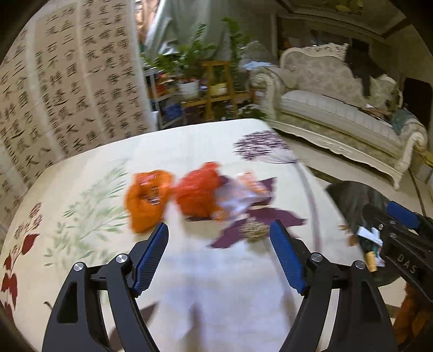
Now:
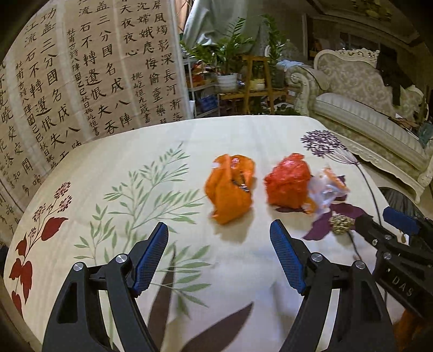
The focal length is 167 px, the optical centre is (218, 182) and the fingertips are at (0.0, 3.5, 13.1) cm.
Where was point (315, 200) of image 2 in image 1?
[226, 207]
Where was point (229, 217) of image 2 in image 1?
[140, 226]
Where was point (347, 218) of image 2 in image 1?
[261, 225]
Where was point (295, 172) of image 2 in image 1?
[195, 183]
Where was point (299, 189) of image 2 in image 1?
[200, 199]
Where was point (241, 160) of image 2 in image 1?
[158, 175]
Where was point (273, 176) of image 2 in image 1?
[177, 188]
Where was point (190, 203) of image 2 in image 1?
[121, 215]
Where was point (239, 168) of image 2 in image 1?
[154, 183]
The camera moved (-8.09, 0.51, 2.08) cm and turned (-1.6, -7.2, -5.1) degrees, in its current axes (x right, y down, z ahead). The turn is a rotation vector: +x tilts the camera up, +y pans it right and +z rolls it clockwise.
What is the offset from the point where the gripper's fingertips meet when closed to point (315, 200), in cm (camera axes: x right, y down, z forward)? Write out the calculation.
Match in image 1: (226, 207)
Lens distortion: too large to triangulate
Estimated depth ≈ 16.7 cm
Right of the camera ≈ 11.1 cm
Down from the camera ≈ 2.1 cm
From the fingertips = (right, down, depth) - fingertips = (11.1, 2.1, 16.7) - (0.0, 3.5, 13.1) = (11.1, -1.4, 3.6) cm
Between the fingers? no
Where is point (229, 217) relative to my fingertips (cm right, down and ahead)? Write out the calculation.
Match in image 1: (140, 226)
Lens distortion: too large to triangulate
Estimated depth ≈ 15.7 cm
Right of the camera = (x - centre x) * depth / focal length = (229 - 218) * 15.7 / 167 = 1.0 cm
Down from the camera = (y - centre y) * depth / focal length = (217 - 182) * 15.7 / 167 = 3.3 cm
From the fingertips = (right, down, depth) - fingertips = (1.0, 3.3, 15.7) - (0.0, 3.5, 13.1) = (1.0, -0.2, 2.6) cm
Between the fingers? no
